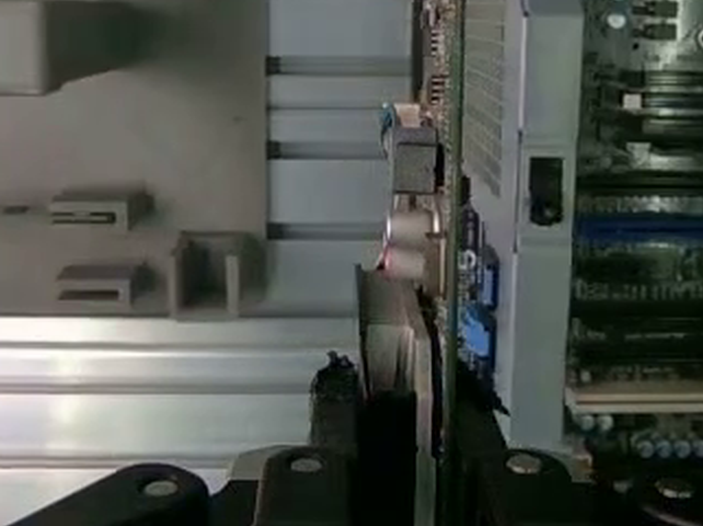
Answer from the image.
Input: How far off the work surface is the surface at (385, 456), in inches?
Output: 11in
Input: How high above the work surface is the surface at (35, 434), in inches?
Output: 0in
